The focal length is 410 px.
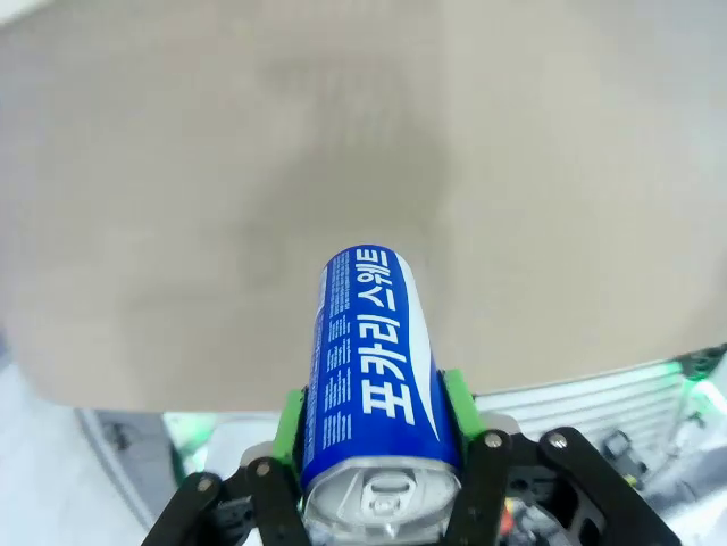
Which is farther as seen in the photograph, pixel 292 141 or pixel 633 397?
pixel 633 397

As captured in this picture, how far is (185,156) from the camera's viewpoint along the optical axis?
242 millimetres

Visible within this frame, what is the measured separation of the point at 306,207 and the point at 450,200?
96 mm

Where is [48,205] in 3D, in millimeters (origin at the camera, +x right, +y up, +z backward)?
(-240, 56, -244)

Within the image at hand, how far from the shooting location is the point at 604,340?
33.2cm

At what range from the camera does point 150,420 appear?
4.736 feet

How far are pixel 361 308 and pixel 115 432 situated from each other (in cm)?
182.6

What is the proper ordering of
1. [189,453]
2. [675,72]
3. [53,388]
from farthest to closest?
[189,453] > [53,388] > [675,72]

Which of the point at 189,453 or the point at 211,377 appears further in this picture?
the point at 189,453

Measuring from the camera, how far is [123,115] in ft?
0.74

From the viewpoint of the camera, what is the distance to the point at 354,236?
27.5cm

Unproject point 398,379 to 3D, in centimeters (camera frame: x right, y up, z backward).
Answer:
(0.9, -2.8, -11.6)

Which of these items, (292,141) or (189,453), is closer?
(292,141)

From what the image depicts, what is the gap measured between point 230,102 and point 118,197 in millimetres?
104

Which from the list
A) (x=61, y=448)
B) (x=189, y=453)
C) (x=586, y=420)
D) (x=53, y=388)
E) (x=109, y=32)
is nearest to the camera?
(x=109, y=32)

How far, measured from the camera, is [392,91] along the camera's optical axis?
23.6 cm

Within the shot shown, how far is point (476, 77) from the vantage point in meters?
0.23

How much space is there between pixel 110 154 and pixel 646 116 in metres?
0.39

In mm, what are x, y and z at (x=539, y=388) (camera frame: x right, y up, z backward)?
(241, -150, -528)

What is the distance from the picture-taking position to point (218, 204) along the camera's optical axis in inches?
10.16

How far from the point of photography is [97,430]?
1.43m

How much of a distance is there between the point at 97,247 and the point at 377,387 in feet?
0.85

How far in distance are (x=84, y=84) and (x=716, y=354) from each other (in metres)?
0.88
